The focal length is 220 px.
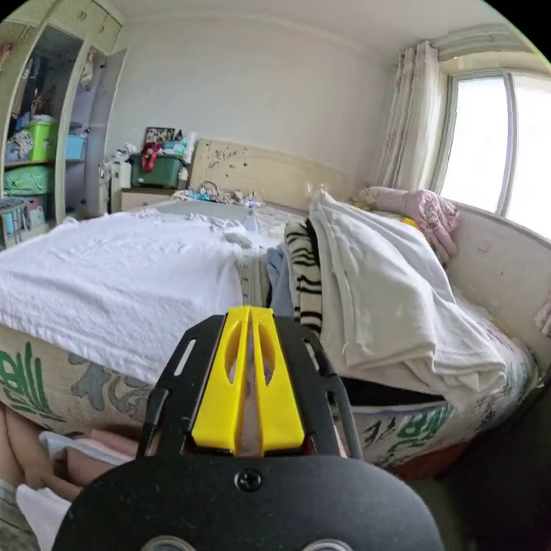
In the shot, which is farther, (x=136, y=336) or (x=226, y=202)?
(x=226, y=202)

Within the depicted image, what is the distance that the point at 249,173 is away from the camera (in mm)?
2525

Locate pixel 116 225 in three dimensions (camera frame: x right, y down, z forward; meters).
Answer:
(-0.498, -0.182, 0.574)

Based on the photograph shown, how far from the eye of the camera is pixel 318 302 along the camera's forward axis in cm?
31.2

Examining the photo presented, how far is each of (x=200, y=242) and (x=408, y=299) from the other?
0.50m

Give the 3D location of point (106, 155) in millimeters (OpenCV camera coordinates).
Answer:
(-1990, -1596, 1976)

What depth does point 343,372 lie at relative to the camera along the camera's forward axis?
22.6 centimetres

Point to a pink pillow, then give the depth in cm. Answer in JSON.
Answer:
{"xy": [420, 209], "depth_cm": 130.8}

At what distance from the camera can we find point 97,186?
205.0cm

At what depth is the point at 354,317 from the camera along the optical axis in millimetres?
254

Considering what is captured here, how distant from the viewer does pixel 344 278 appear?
0.969ft

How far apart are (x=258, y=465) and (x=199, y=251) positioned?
50.3cm

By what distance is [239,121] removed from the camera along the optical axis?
89.62 inches

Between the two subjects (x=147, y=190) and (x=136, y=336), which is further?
(x=147, y=190)

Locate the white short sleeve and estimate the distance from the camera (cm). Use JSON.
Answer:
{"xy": [106, 285], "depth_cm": 26.7}

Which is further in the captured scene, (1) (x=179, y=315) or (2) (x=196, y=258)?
(2) (x=196, y=258)

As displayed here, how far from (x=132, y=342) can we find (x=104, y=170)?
249.5 centimetres

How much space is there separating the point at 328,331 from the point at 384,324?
0.07m

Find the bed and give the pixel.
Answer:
(29, 385)

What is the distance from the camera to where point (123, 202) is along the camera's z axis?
1.86 metres
